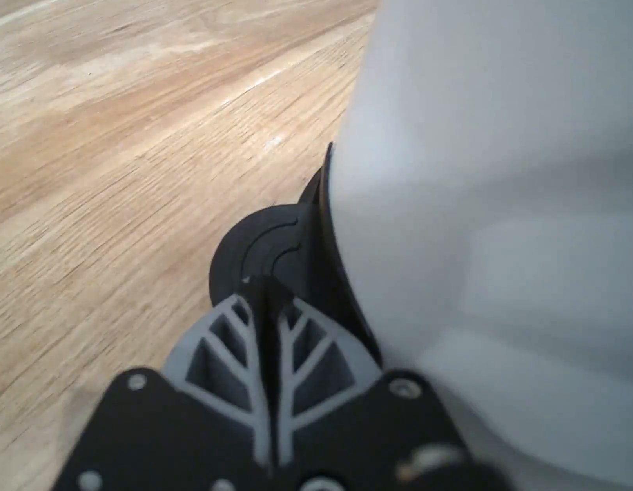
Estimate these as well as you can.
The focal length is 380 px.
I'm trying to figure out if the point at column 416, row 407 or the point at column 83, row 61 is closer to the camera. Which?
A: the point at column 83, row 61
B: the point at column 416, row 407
B
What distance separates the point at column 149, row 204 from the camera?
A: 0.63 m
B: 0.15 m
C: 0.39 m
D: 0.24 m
B
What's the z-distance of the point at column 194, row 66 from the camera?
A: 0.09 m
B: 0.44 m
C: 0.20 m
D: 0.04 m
C
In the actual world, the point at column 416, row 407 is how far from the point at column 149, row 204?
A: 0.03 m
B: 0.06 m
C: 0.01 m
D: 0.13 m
D
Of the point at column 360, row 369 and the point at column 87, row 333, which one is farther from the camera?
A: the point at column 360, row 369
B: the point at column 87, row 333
B
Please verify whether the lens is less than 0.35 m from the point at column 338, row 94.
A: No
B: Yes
B
